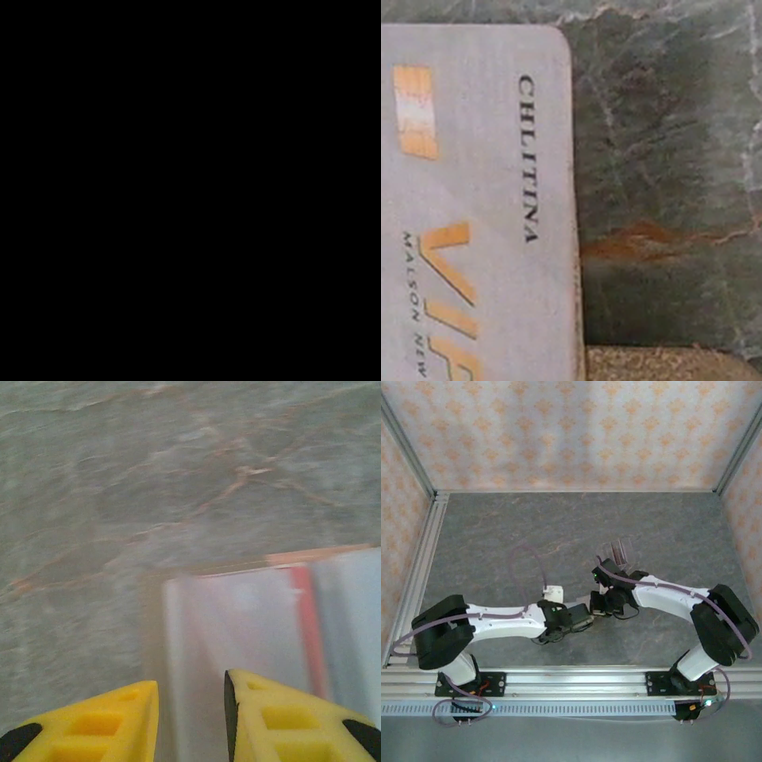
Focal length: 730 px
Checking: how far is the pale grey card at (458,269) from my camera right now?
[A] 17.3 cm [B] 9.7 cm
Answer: B
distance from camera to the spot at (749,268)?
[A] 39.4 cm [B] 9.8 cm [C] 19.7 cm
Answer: B
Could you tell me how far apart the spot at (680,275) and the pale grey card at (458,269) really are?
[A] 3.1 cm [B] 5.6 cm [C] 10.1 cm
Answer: A
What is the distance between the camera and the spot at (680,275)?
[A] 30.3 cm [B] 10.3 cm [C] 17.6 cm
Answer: B
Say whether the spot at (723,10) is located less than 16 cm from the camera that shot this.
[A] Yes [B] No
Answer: A
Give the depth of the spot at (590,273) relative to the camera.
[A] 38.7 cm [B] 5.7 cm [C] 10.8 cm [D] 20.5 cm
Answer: C
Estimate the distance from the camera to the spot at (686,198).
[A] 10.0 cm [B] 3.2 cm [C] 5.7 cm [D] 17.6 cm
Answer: A
